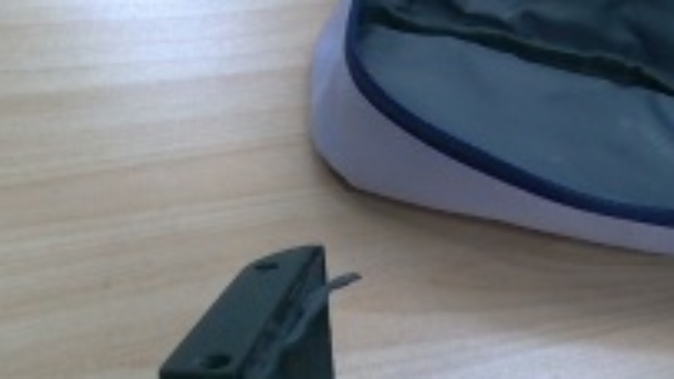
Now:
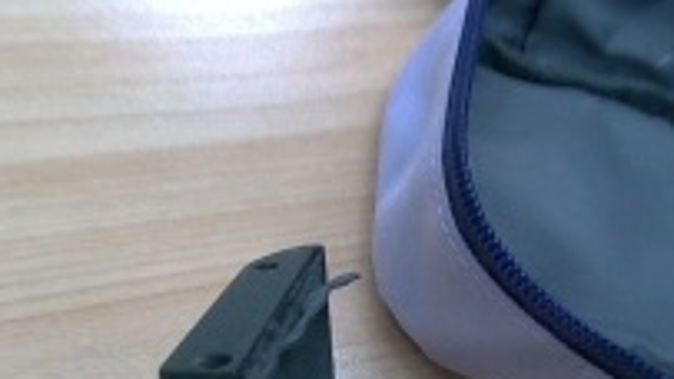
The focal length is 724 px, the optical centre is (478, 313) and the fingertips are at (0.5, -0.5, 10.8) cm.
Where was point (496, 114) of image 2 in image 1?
[392, 54]
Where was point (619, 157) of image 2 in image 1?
[482, 79]
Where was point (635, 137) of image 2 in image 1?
[492, 66]
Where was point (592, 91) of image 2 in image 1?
[457, 36]
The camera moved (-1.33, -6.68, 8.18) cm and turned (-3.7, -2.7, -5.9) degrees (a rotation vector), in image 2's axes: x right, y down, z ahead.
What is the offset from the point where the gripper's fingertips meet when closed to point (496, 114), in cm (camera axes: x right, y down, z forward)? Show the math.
Match in image 1: (392, 54)
Lens distortion: small
With the camera's turn undone = (392, 54) rotated by (3.7, 2.7, 5.9) degrees = (455, -5)
Disparity in y = -5 - 114 = -119 px
Pixels from centre = -5 - 313 = -318 px
Depth = (focal length * move down - pixels from centre * move ahead) / disparity = (724 * (-6.68) - (-318) * 8.18) / (-119) = (-4836.32 - (-2601.24)) / (-119) = -2235.08 / (-119) = 18.8 cm
Right of the camera = (x - centre x) * depth / focal length = (496 - 478) * 18.8 / 724 = 0.5 cm
Down from the camera = (y - centre y) * depth / focal length = (114 - 313) * 18.8 / 724 = -5.2 cm
From the fingertips = (right, down, depth) - fingertips = (0.5, -5.2, 18.8) - (0.5, -0.5, 10.8) = (0.0, -4.7, 8.0) cm
Between the fingers? no
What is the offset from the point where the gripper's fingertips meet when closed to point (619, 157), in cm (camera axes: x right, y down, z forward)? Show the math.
Match in image 1: (482, 79)
Lens distortion: small
With the camera's turn undone = (482, 79) rotated by (3.7, 2.7, 5.9) degrees = (544, 29)
Disparity in y = 29 - 157 = -128 px
Pixels from centre = 29 - 313 = -284 px
Depth = (focal length * move down - pixels from centre * move ahead) / disparity = (724 * (-6.68) - (-284) * 8.18) / (-128) = (-4836.32 - (-2323.12)) / (-128) = -2513.2 / (-128) = 19.6 cm
Right of the camera = (x - centre x) * depth / focal length = (619 - 478) * 19.6 / 724 = 3.8 cm
Down from the camera = (y - centre y) * depth / focal length = (157 - 313) * 19.6 / 724 = -4.2 cm
From the fingertips = (right, down, depth) - fingertips = (3.8, -4.2, 19.6) - (0.5, -0.5, 10.8) = (3.3, -3.7, 8.8) cm
Between the fingers? no
